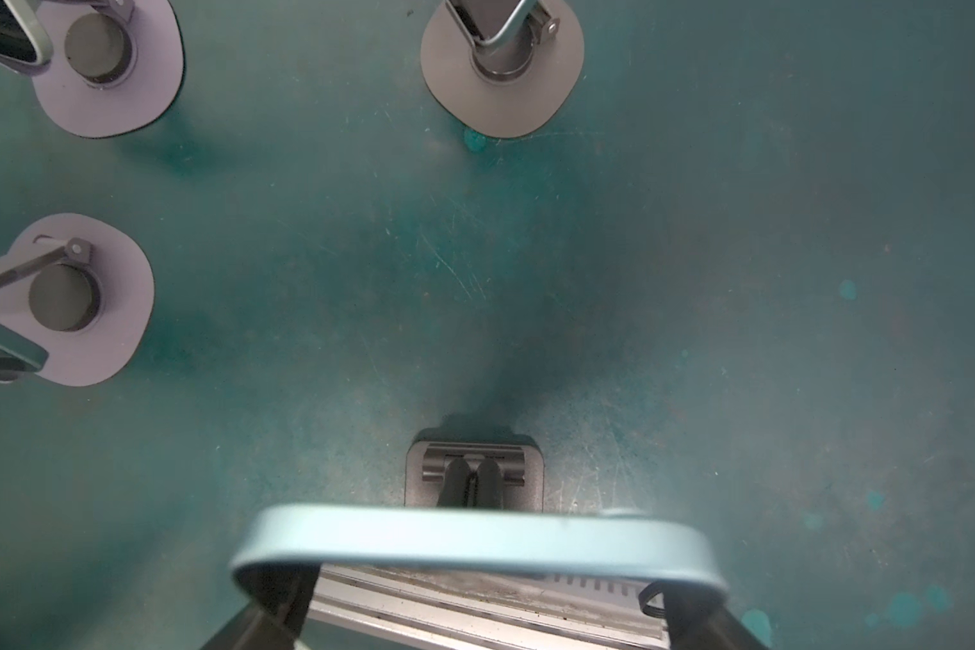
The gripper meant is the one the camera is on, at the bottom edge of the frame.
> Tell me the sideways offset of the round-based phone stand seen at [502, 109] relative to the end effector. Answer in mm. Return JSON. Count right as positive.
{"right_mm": 11}
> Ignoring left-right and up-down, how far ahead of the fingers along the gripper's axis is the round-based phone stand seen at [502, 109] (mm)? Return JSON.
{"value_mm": 202}
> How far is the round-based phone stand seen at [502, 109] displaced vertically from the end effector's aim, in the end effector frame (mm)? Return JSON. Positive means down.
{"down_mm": -98}
